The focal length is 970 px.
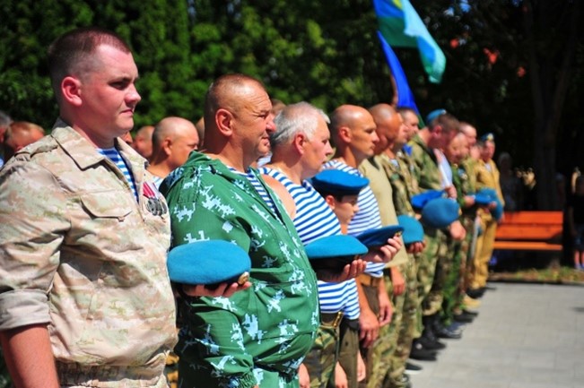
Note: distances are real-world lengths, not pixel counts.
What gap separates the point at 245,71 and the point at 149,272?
8.85 meters

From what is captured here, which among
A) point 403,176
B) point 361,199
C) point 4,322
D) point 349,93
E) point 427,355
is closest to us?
point 4,322

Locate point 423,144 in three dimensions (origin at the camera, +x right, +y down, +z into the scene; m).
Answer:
(1.18, -0.44, 8.73)

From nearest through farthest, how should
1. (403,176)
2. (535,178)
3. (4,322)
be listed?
1. (4,322)
2. (403,176)
3. (535,178)

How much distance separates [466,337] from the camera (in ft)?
32.3

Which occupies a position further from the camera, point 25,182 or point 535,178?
point 535,178

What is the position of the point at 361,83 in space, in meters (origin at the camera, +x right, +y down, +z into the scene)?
(0.98, -1.55, 13.66)

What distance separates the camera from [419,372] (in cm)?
824

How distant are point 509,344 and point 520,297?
3.27 metres

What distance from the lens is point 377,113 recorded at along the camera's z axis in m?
7.25

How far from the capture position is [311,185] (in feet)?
15.7

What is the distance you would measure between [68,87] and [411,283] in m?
5.18

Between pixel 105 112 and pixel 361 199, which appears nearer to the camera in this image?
pixel 105 112

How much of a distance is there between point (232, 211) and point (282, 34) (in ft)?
32.6

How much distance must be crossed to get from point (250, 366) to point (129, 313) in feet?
2.67

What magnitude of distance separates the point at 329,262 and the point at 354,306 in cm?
114

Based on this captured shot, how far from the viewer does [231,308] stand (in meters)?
3.18

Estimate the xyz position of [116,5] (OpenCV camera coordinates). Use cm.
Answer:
(-182, -195, 1006)

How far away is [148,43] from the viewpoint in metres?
10.2

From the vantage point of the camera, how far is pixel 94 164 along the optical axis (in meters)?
2.47

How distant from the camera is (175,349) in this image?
10.9 feet

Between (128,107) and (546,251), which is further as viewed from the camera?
(546,251)

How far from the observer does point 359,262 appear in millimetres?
3857
